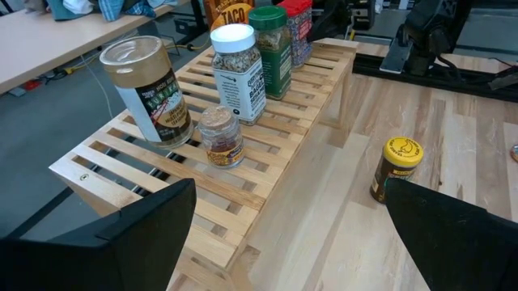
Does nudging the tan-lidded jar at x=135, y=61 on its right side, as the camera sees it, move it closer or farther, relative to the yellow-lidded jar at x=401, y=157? farther
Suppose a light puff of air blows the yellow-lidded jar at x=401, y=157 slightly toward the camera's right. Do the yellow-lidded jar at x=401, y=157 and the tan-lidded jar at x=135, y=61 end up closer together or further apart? further apart
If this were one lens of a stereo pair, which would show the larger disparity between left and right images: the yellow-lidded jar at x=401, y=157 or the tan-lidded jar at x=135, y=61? the tan-lidded jar
